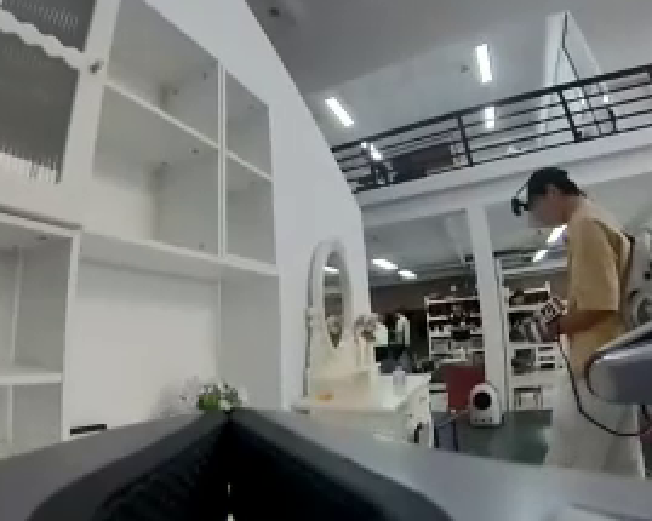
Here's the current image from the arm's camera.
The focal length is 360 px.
The picture puts the spot at pixel (93, 275) at a depth of 0.77 metres.
The picture puts the spot at pixel (364, 175) at a depth of 5.65 metres.
Along the camera's viewing axis, the spot at pixel (258, 1) is 4.84 metres out.
From where the picture was taken, the spot at pixel (76, 231) is about 0.51 metres away.
The spot at pixel (248, 132) has a depth from the camera of 1.27 metres.
Checking the spot at pixel (495, 289) against the spot at pixel (105, 386), the farther from the camera turns out to be the spot at pixel (495, 289).
